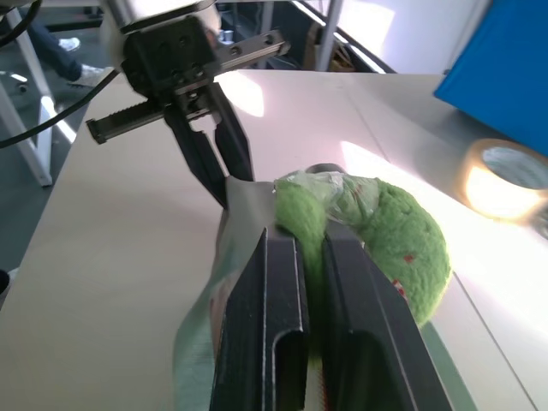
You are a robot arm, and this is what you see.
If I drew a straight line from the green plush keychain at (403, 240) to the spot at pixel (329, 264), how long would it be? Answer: ~0.041 metres
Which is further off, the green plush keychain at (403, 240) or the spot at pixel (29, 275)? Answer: the spot at pixel (29, 275)
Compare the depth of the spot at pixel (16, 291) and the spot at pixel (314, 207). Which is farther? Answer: the spot at pixel (16, 291)
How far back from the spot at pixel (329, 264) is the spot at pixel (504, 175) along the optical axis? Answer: ~0.347 metres
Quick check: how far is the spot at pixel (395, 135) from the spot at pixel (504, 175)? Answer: ~0.156 metres
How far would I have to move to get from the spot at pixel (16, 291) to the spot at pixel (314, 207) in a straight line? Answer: ~0.302 metres
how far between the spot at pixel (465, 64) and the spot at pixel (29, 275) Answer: ~0.588 metres
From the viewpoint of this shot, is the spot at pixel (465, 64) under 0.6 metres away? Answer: yes
